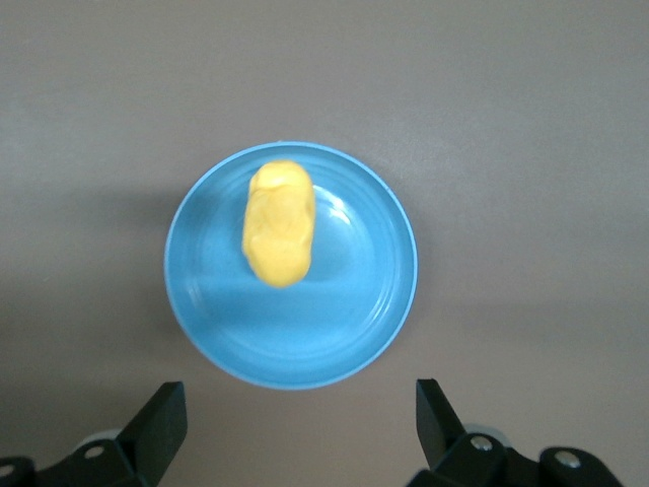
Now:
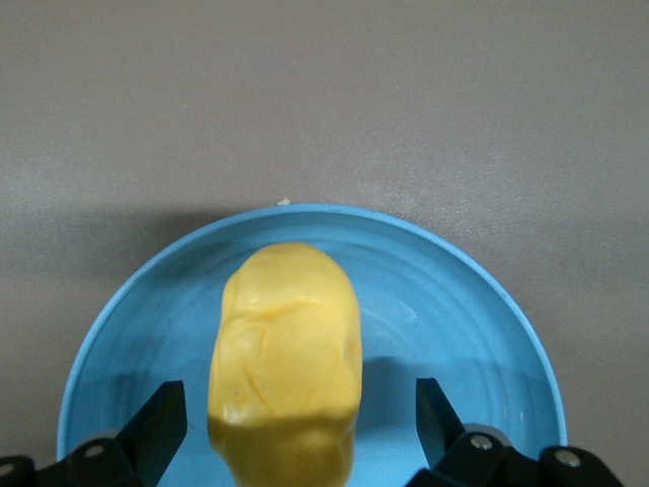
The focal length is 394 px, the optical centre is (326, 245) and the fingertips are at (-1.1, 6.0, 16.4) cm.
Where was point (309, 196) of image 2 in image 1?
[292, 138]
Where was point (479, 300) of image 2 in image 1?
[379, 195]
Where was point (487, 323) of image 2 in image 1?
[383, 207]
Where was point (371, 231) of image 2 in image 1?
[324, 157]
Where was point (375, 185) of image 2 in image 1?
[328, 133]
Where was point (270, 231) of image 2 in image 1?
[272, 156]
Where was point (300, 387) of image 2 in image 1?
[285, 221]
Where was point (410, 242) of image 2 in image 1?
[343, 164]
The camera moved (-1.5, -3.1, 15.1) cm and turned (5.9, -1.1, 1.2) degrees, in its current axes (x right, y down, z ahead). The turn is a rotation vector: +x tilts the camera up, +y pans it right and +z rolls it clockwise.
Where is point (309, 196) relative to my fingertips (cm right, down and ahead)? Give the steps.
In image 1: (292, 138)
Lens distortion: small
Corrected for the turn = (292, 138) rotated by (-5.9, 1.1, -1.2) degrees = (299, 181)
Shift in y = 181 - 196 = -15 px
Pixels from centre = 181 - 245 = -64 px
Depth = (focal length × move down - pixels from centre × move ahead) / shift = (394 × (-3.1) - (-64) × 15.1) / (-15) = (-1221.4 - (-966.4)) / (-15) = -255 / (-15) = 17.0 cm
Right of the camera = (x - centre x) × depth / focal length = (309 - 326) × 17.0 / 394 = -0.7 cm
Down from the camera = (y - centre y) × depth / focal length = (196 - 245) × 17.0 / 394 = -2.1 cm
Offset = (right, down, depth) - fingertips = (-0.7, -2.1, 17.0) - (-1.1, 6.0, 16.4) = (0.4, -8.1, 0.6) cm
Would closing now pinch that exact spot? no
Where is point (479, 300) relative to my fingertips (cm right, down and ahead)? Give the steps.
In image 1: (379, 195)
Lens distortion: small
Corrected for the turn = (379, 195) rotated by (-5.9, 1.1, -1.2) degrees = (386, 235)
Shift in x = 386 - 479 = -93 px
Pixels from centre = 386 - 326 = 60 px
Depth = (focal length × move right - pixels from centre × move ahead) / shift = (394 × (-1.5) - 60 × 15.1) / (-93) = (-591 - 906) / (-93) = -1497 / (-93) = 16.1 cm
Right of the camera = (x - centre x) × depth / focal length = (479 - 326) × 16.1 / 394 = 6.3 cm
Down from the camera = (y - centre y) × depth / focal length = (300 - 245) × 16.1 / 394 = 2.2 cm
Offset = (right, down, depth) - fingertips = (6.3, 2.2, 16.1) - (-1.1, 6.0, 16.4) = (7.4, -3.8, -0.3) cm
Would closing now pinch that exact spot? no
